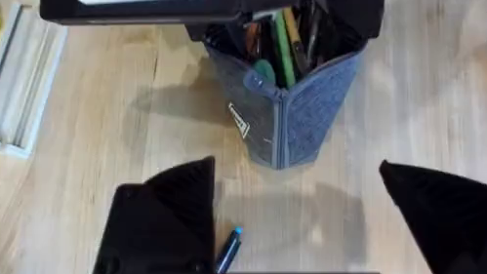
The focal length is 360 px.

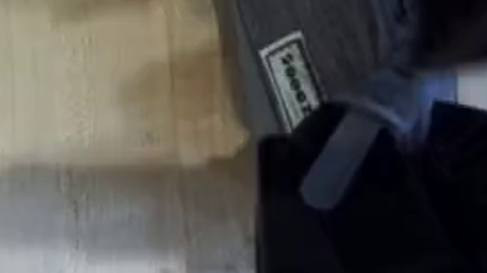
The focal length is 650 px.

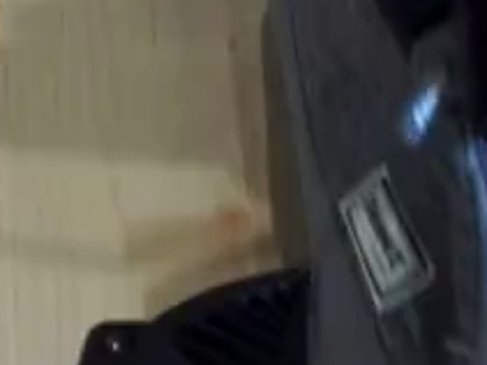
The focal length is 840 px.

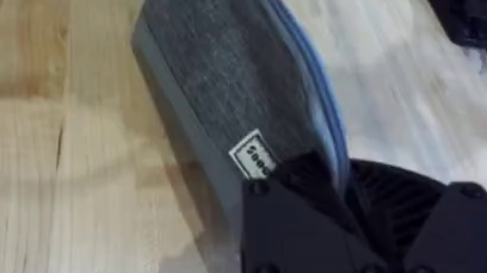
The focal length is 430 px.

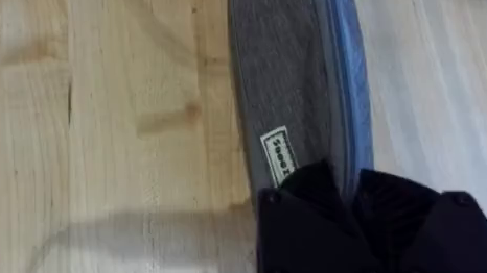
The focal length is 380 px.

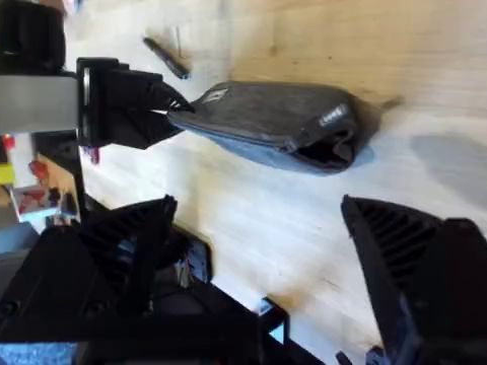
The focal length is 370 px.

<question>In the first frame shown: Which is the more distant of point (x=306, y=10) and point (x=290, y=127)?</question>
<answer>Point (x=306, y=10).</answer>
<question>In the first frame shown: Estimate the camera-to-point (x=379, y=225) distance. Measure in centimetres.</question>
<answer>Approx. 39 cm.</answer>
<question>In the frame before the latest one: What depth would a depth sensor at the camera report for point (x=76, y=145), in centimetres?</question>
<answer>Approx. 26 cm.</answer>
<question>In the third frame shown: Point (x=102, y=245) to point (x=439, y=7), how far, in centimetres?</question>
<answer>Approx. 14 cm.</answer>
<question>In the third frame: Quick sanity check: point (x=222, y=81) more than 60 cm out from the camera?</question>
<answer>No.</answer>
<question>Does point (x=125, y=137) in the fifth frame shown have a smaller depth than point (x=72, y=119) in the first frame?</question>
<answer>Yes.</answer>
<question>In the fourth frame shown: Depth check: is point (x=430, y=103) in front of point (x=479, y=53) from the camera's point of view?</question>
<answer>Yes.</answer>
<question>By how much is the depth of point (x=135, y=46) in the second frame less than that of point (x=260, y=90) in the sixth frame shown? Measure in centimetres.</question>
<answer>11 cm.</answer>
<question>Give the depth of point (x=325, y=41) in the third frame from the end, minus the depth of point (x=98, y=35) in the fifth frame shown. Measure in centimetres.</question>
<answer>8 cm.</answer>
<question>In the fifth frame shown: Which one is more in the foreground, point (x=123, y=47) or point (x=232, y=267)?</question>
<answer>Point (x=232, y=267).</answer>
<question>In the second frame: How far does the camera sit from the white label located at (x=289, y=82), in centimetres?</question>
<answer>Approx. 21 cm.</answer>
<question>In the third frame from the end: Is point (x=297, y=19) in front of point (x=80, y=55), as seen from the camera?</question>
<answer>No.</answer>
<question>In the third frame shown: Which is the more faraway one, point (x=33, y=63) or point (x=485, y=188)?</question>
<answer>Point (x=33, y=63).</answer>
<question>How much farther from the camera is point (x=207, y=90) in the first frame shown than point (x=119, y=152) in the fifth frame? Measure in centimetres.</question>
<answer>17 cm.</answer>
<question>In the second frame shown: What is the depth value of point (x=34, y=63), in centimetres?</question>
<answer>Approx. 26 cm.</answer>
